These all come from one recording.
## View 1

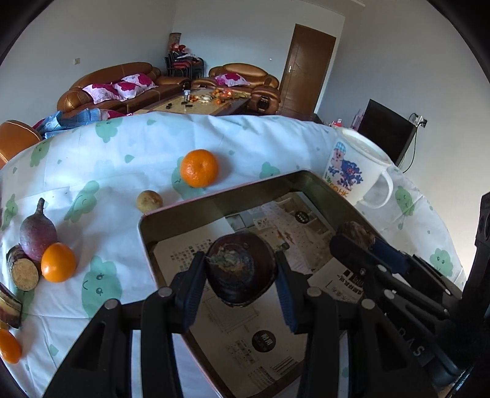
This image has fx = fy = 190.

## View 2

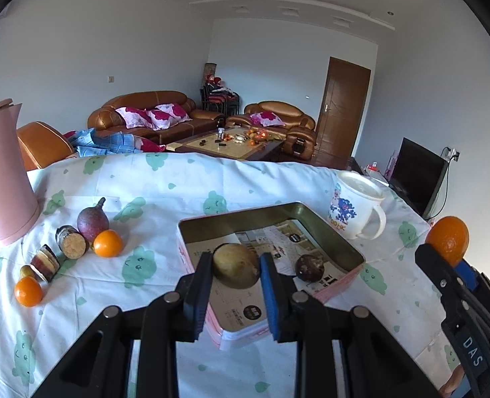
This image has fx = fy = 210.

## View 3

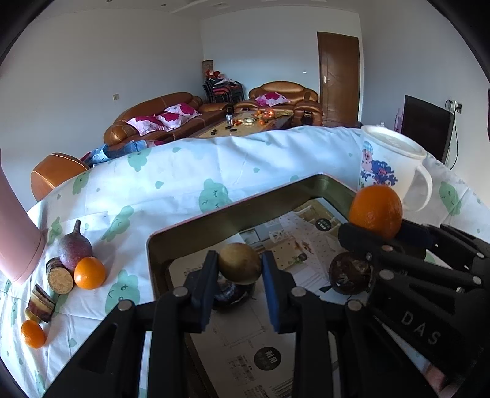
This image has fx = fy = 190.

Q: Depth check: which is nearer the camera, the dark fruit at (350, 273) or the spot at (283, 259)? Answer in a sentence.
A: The dark fruit at (350, 273) is the nearer one.
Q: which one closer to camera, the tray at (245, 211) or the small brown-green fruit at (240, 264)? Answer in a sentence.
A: It looks like the small brown-green fruit is nearer.
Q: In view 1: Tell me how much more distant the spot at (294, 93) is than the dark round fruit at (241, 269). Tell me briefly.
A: About 332.4 centimetres.
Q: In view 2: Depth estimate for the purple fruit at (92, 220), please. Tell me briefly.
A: Approximately 20.9 centimetres.
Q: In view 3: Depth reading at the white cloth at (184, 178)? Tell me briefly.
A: Somewhere near 25.8 centimetres.
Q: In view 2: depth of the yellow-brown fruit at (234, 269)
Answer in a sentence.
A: The depth is 10.4 centimetres.
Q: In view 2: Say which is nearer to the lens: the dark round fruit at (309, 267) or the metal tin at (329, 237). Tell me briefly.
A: The dark round fruit, I think.
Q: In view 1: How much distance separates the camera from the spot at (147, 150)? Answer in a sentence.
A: That's 22.0 centimetres.
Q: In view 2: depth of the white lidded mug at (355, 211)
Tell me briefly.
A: Roughly 29.9 centimetres.
